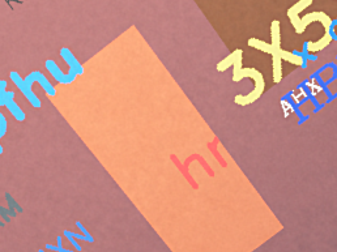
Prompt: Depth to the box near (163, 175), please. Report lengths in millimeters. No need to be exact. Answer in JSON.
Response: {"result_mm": 170}

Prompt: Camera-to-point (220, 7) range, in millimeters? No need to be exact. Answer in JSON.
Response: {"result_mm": 166}

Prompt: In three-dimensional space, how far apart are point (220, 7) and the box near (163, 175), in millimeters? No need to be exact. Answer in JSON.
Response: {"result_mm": 44}

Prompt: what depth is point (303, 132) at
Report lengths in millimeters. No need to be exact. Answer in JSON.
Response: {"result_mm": 173}

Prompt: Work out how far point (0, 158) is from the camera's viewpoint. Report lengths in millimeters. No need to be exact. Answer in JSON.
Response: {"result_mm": 165}

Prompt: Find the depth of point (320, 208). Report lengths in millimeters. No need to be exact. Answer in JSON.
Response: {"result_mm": 176}

